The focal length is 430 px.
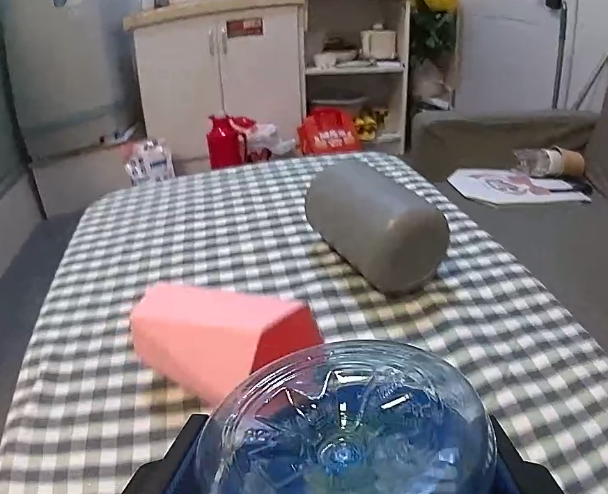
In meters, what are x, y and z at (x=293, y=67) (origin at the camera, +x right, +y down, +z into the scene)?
(-0.058, -0.785, 1.761)

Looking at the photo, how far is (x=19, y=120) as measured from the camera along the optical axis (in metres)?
1.556

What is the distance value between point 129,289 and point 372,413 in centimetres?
28.4

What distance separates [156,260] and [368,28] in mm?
1968

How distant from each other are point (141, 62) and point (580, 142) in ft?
5.495

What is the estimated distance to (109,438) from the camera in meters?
0.206

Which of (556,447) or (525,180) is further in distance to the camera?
(525,180)

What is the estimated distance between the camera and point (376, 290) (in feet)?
1.005

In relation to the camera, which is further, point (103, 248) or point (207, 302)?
point (103, 248)

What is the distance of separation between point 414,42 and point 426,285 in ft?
6.381

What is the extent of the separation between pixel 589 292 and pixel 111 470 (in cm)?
72.8

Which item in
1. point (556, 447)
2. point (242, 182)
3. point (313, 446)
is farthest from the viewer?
point (242, 182)

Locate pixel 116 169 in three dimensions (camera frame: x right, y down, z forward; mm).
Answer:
(-832, -364, 1766)

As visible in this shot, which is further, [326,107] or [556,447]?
[326,107]

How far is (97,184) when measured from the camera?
1784 millimetres

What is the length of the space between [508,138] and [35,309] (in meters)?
1.499

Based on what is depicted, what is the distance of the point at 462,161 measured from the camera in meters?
1.034

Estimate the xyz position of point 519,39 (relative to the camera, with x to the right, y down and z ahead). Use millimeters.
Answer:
(832, -879, 1436)

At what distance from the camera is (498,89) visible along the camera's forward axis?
65.79 inches

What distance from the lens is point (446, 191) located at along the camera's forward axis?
962 millimetres

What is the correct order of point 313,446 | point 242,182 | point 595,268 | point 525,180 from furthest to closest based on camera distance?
point 525,180
point 595,268
point 242,182
point 313,446

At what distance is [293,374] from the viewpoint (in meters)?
0.107

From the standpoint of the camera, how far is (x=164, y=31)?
1.594 metres
